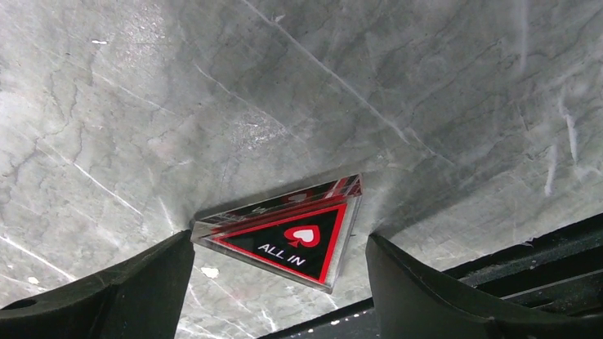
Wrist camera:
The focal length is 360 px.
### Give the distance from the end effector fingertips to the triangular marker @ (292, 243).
0.9 centimeters.

